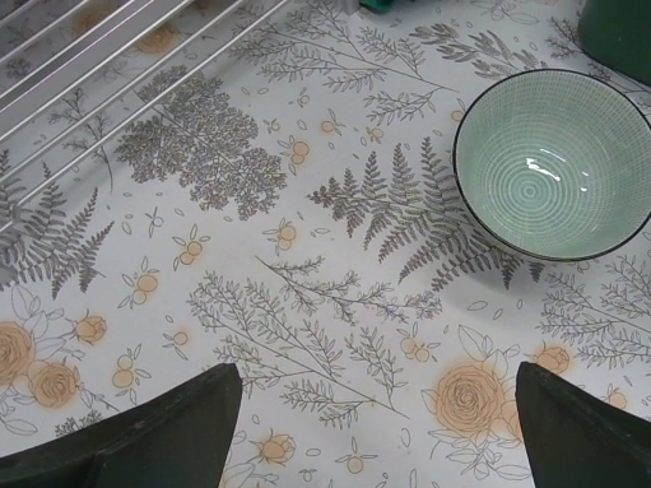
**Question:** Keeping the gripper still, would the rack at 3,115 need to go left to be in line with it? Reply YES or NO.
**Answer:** NO

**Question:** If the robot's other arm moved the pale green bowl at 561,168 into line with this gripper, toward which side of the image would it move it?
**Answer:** Left

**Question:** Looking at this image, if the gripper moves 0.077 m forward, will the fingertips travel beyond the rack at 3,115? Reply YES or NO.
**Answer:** NO

